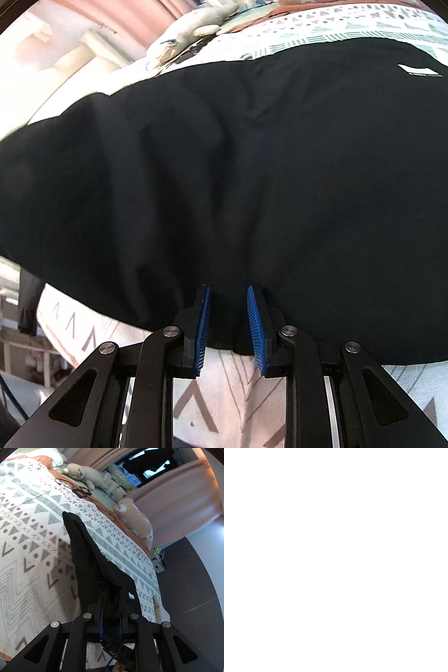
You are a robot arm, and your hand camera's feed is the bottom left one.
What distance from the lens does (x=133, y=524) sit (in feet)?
3.484

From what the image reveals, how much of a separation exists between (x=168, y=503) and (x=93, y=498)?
48.55 inches

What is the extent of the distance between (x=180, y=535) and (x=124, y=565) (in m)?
1.622

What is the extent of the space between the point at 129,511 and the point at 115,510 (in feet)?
0.487

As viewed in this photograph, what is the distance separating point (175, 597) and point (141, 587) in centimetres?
119.7

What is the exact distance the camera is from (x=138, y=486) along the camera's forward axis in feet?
6.315

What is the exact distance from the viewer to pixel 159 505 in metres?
1.391

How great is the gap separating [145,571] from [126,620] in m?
0.816

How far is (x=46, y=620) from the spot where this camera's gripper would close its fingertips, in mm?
187

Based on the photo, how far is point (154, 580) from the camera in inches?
35.90

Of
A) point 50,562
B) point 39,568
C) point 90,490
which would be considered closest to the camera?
point 39,568

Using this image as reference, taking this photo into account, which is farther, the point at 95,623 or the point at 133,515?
the point at 133,515

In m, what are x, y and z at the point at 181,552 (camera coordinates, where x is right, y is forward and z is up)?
(1.353, 1.751, 0.170)

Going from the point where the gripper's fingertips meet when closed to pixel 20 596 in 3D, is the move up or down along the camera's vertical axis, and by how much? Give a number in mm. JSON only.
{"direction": "down", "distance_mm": 33}

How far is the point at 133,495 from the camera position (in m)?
1.328

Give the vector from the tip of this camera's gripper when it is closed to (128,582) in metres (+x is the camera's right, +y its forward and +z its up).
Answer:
(0.090, 0.400, -0.070)

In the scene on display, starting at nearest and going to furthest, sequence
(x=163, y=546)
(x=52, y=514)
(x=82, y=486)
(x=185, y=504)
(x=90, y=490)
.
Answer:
(x=52, y=514) → (x=82, y=486) → (x=90, y=490) → (x=185, y=504) → (x=163, y=546)

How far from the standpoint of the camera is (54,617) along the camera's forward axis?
20.4cm

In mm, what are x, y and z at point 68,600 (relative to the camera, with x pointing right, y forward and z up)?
(-121, 261, -110)

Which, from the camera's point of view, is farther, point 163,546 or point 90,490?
point 163,546

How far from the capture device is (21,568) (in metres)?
0.194

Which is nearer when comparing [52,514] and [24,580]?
[24,580]

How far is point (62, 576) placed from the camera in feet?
0.942

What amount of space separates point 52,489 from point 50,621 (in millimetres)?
644

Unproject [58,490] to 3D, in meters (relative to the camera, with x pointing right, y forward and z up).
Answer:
(-0.308, 0.472, 0.418)

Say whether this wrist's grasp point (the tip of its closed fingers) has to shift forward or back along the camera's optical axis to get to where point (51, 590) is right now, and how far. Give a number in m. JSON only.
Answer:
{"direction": "forward", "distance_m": 0.110}

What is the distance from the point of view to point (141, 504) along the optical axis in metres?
1.411
